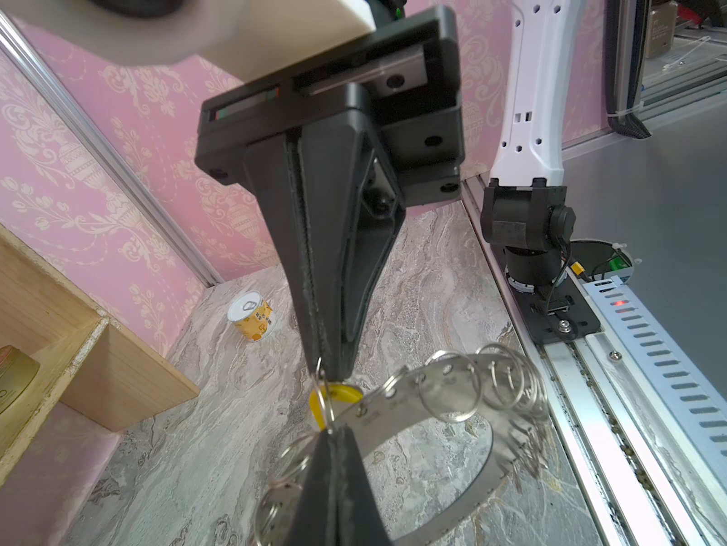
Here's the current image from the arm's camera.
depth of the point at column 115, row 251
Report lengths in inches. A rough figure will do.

25 inches

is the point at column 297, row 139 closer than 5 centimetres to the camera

no

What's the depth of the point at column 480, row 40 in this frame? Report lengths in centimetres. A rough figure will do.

55 centimetres

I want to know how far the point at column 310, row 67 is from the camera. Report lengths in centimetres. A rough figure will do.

10 centimetres

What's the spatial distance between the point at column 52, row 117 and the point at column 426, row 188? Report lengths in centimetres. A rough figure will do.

85 centimetres

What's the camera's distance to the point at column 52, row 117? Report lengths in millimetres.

579 millimetres

